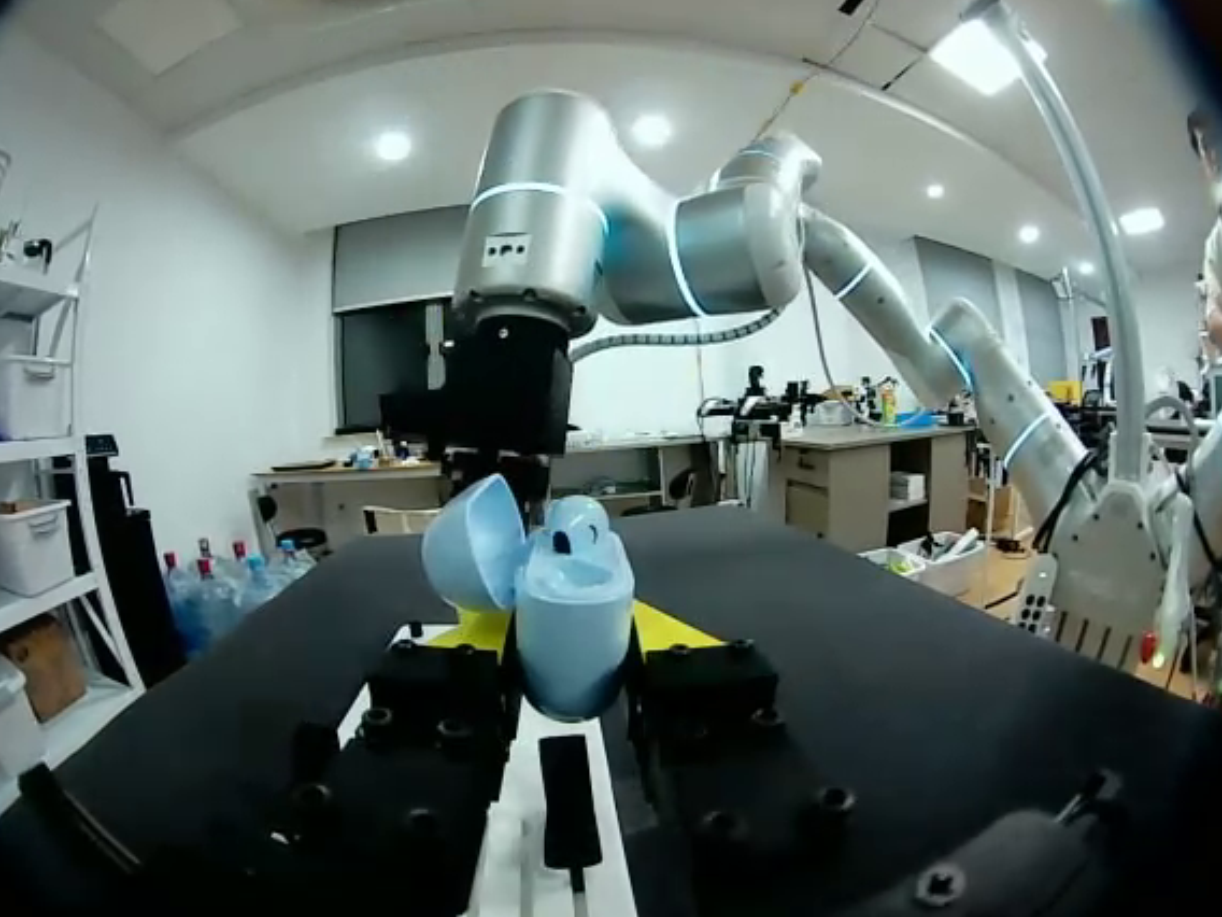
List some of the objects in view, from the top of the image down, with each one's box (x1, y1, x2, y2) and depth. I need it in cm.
gray desk: [768, 426, 975, 551], 166.5 cm
white plastic storage bin: [858, 547, 925, 581], 142.2 cm
clear plastic bottle: [239, 555, 278, 613], 131.0 cm
clear plastic bottle: [196, 558, 241, 644], 120.6 cm

